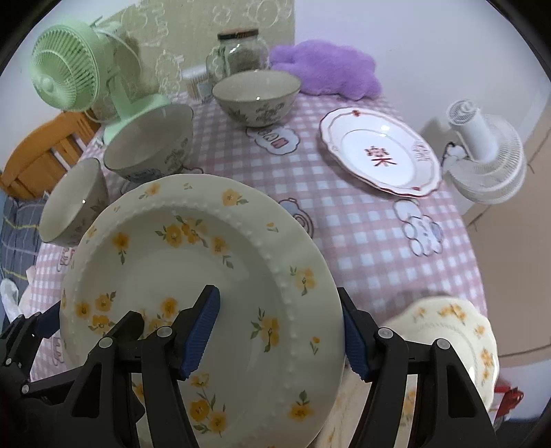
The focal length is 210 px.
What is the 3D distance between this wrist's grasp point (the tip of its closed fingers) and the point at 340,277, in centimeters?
8.0

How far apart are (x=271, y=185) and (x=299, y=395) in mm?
204

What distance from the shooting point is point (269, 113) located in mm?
232

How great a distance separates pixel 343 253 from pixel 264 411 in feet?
0.502

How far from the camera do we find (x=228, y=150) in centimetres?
26.3

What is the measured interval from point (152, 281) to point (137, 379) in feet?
0.240

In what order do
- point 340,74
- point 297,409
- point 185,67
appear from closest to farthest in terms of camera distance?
1. point 297,409
2. point 340,74
3. point 185,67

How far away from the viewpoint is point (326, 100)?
1.066ft

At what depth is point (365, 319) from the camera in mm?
79

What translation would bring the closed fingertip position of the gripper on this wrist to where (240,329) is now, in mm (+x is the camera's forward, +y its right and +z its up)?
(-21, -19, -15)

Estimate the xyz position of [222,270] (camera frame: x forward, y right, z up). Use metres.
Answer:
(0.121, -0.030, -0.020)

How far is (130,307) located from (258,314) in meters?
0.096

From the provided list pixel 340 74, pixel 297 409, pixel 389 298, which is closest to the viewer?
pixel 297 409

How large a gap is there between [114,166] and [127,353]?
0.709 ft

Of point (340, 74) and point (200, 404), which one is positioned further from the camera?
point (340, 74)

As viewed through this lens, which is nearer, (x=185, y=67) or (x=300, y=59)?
(x=300, y=59)

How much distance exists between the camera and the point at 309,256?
97 mm

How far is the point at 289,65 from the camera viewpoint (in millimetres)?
301

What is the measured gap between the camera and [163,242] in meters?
0.128

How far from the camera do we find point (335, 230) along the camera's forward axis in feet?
0.674

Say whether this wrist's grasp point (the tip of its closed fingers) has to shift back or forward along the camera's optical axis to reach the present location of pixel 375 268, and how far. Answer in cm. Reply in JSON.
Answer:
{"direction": "forward", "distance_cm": 5.6}

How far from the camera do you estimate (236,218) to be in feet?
0.359

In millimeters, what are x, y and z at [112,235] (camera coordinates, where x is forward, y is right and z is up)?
(116, -111, 1)

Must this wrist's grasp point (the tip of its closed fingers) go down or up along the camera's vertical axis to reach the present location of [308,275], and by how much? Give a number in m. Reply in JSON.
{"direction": "up", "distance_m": 0.019}

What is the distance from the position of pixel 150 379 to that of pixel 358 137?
32.5 cm

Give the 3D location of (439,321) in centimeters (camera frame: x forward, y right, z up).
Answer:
(12.9, 14.0, -7.2)

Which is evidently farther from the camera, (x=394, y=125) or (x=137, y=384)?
(x=394, y=125)
